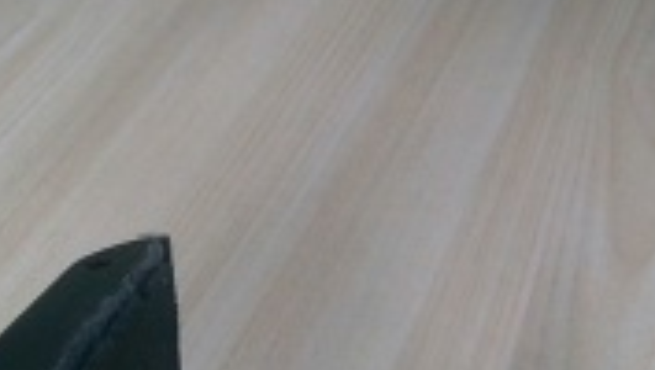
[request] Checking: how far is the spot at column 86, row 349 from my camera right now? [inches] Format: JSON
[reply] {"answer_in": 2.9}
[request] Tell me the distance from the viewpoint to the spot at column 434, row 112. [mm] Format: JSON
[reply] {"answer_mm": 196}
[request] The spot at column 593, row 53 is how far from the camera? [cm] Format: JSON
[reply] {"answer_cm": 20.9}
